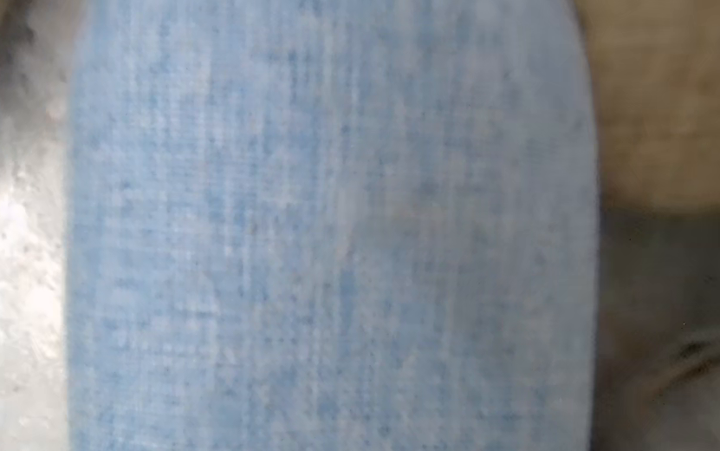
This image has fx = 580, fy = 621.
(1) How far off is the spot at [81, 4] from whoever took this picture?
Solution: 91 mm.
(2) How far off is the spot at [643, 424] from whoever took this picture?
Solution: 80 mm.
(3) How far off is the spot at [32, 428] from whoever took this picture?
Solution: 92 mm.
(4) How far off is the spot at [638, 391] from whoever took this picture?
Solution: 84 mm.
(5) How far off is the spot at [690, 104] from whoever took this picture?
Solution: 74 mm.
(6) How far off is the spot at [157, 112] from whoever took this picture?
Solution: 60 mm.
